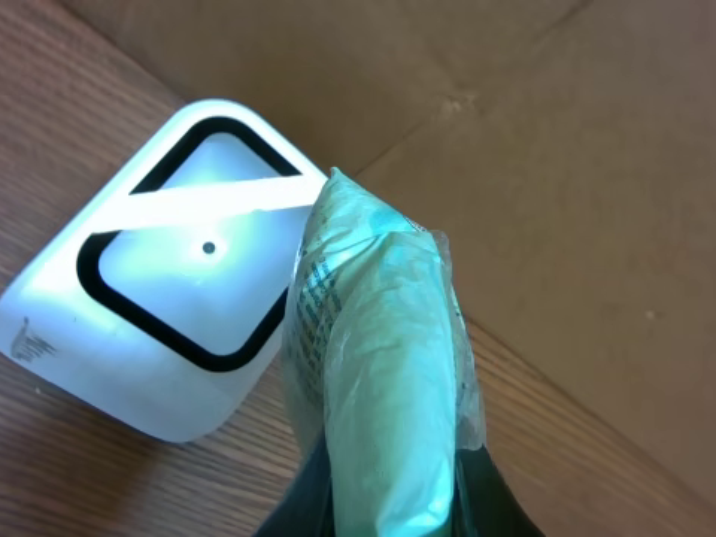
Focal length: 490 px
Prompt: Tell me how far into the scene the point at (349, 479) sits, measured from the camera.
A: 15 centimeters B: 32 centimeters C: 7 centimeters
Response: C

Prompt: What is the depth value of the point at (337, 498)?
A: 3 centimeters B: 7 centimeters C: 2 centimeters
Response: B

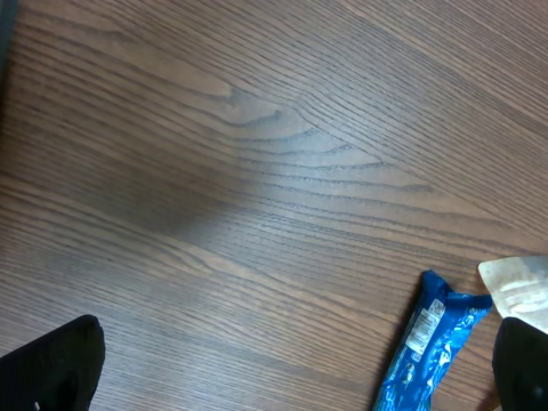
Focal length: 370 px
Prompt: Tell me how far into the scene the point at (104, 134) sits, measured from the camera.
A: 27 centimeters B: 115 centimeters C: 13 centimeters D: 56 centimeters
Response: A

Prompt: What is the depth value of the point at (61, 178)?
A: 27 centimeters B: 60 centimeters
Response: A

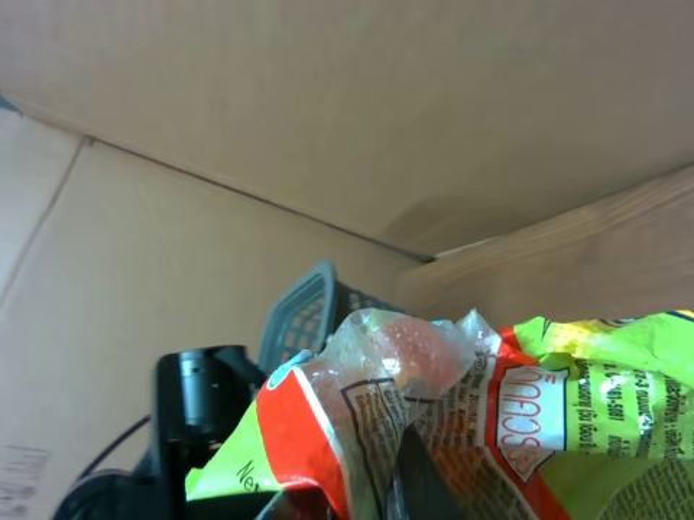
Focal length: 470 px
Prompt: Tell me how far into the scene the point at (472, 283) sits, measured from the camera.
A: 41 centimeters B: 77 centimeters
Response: B

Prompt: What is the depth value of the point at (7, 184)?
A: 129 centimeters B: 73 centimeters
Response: B

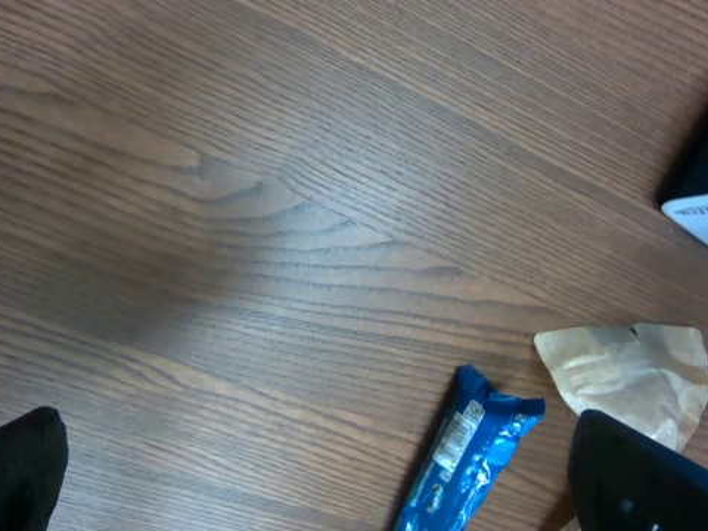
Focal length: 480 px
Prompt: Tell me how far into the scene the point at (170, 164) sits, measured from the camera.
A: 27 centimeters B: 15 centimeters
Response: A

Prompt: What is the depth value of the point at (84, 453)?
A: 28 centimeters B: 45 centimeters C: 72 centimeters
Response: A

